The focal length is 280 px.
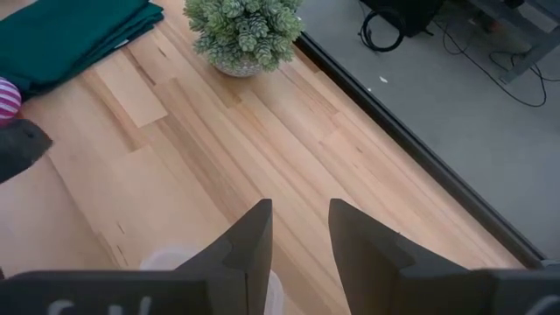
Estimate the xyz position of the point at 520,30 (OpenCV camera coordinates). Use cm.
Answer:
(181.8, -97.2, 211.6)

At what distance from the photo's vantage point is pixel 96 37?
1.256 feet

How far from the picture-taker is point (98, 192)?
30.0 centimetres

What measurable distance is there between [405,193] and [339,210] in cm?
34.1

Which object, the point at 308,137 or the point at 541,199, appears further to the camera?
the point at 541,199

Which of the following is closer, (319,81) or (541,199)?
(319,81)

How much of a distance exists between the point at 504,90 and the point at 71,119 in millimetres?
2679

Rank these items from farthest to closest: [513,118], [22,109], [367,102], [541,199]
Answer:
[513,118] → [541,199] → [367,102] → [22,109]

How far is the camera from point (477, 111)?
1917 millimetres

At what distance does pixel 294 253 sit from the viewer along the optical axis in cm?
31.9

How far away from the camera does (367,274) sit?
7.3cm

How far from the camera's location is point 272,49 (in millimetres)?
344

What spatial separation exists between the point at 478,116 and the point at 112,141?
220.3 cm

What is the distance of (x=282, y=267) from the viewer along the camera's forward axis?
308 millimetres

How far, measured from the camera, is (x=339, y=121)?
0.431 meters

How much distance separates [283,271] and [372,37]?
210.5cm

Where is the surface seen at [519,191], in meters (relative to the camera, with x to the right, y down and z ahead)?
(1.424, 0.186, 1.661)

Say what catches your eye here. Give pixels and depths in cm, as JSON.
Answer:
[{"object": "dark rail", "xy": [411, 150], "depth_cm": 42.8}]
